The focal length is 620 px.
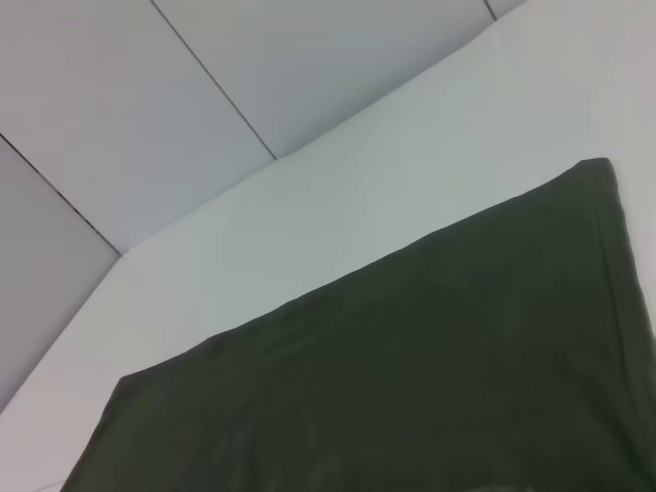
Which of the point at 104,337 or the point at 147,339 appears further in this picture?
the point at 104,337

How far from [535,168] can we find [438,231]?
0.294 feet

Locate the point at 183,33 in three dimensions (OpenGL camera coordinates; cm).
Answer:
(-23.0, 32.8, -95.9)

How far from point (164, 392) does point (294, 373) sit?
0.619ft

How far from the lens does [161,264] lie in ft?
3.324

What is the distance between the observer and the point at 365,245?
0.578 metres

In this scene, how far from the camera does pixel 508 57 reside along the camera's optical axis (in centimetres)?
73.5

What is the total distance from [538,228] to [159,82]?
772 millimetres

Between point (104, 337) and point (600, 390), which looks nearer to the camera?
point (600, 390)

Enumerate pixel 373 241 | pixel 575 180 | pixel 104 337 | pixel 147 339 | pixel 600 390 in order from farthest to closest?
1. pixel 104 337
2. pixel 147 339
3. pixel 373 241
4. pixel 575 180
5. pixel 600 390

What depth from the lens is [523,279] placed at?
39.1 centimetres

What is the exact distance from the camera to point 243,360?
550mm

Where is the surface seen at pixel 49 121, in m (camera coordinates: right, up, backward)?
(-0.502, 0.223, -1.108)

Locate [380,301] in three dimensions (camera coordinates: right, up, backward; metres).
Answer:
(0.036, -0.042, -0.480)

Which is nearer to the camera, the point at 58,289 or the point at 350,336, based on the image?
the point at 350,336

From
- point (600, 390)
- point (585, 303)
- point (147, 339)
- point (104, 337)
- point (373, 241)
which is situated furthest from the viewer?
point (104, 337)

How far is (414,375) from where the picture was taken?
1.264 feet

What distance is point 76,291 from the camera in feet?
3.779

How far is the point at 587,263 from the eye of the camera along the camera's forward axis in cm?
36.5

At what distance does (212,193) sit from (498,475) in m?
0.919

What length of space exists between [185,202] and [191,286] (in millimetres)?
375

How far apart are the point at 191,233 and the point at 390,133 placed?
0.419m

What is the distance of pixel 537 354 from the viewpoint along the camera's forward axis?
333mm
